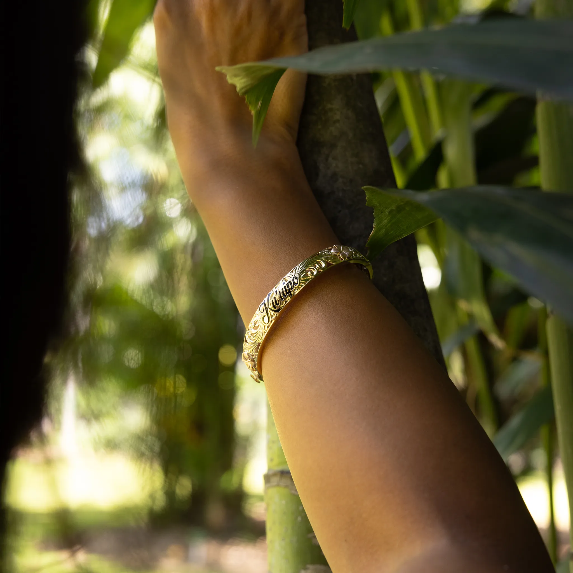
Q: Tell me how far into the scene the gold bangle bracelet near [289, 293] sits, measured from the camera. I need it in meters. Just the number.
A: 0.334
